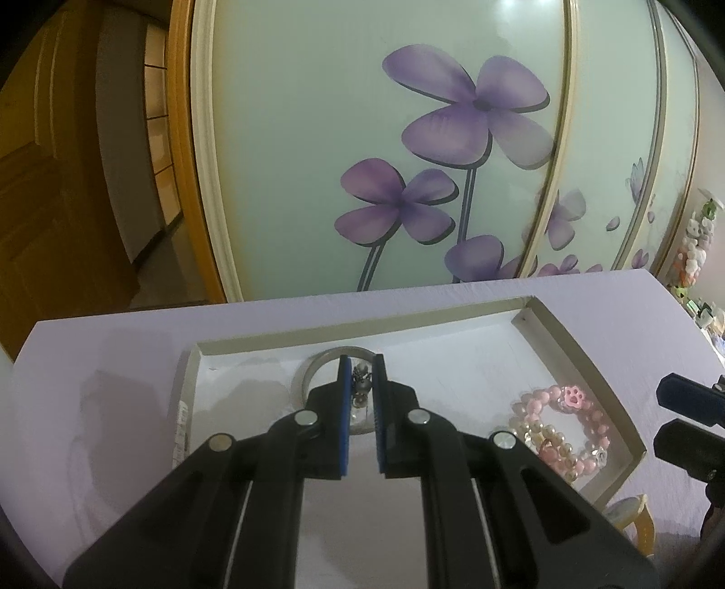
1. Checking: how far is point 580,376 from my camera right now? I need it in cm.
17.6 cm
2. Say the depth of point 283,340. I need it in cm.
19.4 cm
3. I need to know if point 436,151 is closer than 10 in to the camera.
No
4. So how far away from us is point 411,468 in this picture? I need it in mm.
65 mm
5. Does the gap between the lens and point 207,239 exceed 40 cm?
Yes
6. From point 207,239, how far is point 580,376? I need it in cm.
62.8 cm
